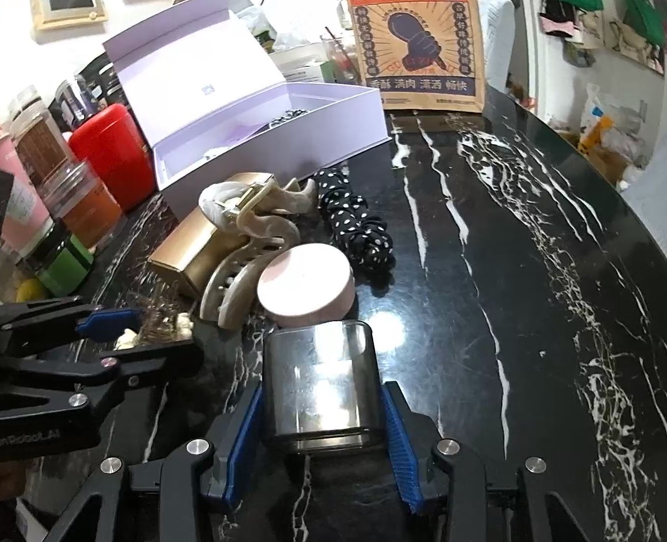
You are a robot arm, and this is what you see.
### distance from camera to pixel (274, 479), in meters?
I'd say 0.107m.

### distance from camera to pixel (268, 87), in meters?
I'd say 0.397m.

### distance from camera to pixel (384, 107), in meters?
I'd say 0.356m.

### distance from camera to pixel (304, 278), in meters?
I'd say 0.154m.

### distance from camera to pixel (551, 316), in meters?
I'd say 0.128m.

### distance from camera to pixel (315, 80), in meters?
I'd say 0.434m.

